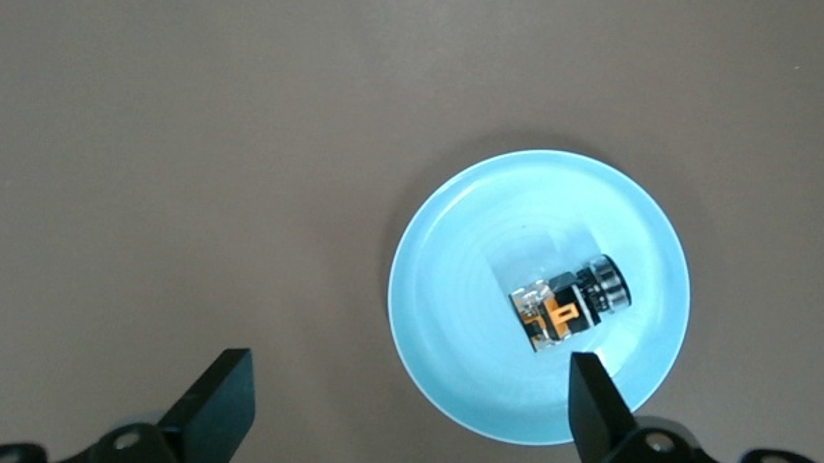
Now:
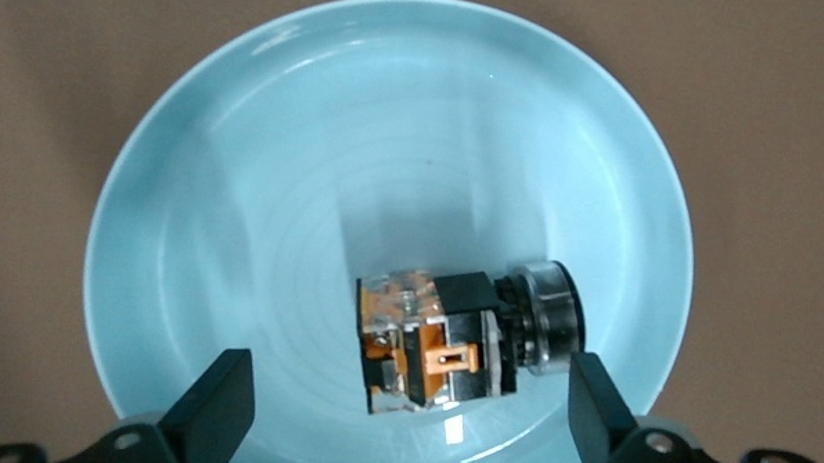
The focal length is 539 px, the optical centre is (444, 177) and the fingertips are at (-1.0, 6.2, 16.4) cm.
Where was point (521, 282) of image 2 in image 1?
[588, 269]
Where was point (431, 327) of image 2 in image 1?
[549, 300]
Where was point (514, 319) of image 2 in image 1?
[589, 287]
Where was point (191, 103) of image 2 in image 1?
[412, 238]
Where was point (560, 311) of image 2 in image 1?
[610, 278]
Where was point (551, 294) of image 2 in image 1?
[604, 271]
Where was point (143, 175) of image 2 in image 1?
[400, 278]
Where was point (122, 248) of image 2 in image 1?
[401, 315]
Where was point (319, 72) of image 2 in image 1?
[461, 203]
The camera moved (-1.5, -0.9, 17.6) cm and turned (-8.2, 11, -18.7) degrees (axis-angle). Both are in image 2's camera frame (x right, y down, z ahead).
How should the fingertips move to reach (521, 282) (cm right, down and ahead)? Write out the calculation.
Match in image 1: (588, 269)
Lens distortion: small
Without the rotation = (588, 269) rotated by (8.2, -11, 18.7) degrees = (458, 214)
Disparity in y = 214 - 282 = -68 px
Pixels from centre = 214 - 177 = 37 px
Depth = (focal length * move down - pixels from centre * move ahead) / disparity = (539 * (-0.9) - 37 * 17.6) / (-68) = (-485.1 - 651.2) / (-68) = -1136.3 / (-68) = 16.7 cm
Right of the camera = (x - centre x) * depth / focal length = (521 - 444) * 16.7 / 539 = 2.4 cm
Down from the camera = (y - centre y) * depth / focal length = (282 - 177) * 16.7 / 539 = 3.3 cm
From the fingertips = (right, down, depth) - fingertips = (2.4, 3.3, 16.7) - (-1.0, 6.2, 16.4) = (3.4, -2.9, 0.3) cm
Between the fingers? no
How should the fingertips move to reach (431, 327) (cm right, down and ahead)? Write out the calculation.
Match in image 1: (549, 300)
Lens distortion: small
Without the rotation = (549, 300) rotated by (8.2, -11, 18.7) degrees = (414, 231)
Disparity in y = 231 - 327 = -96 px
Pixels from centre = 231 - 177 = 54 px
Depth = (focal length * move down - pixels from centre * move ahead) / disparity = (539 * (-0.9) - 54 * 17.6) / (-96) = (-485.1 - 950.4) / (-96) = -1435.5 / (-96) = 15.0 cm
Right of the camera = (x - centre x) * depth / focal length = (431 - 444) * 15.0 / 539 = -0.4 cm
Down from the camera = (y - centre y) * depth / focal length = (327 - 177) * 15.0 / 539 = 4.2 cm
From the fingertips = (right, down, depth) - fingertips = (-0.4, 4.2, 15.0) - (-1.0, 6.2, 16.4) = (0.6, -2.0, -1.4) cm
Between the fingers? no
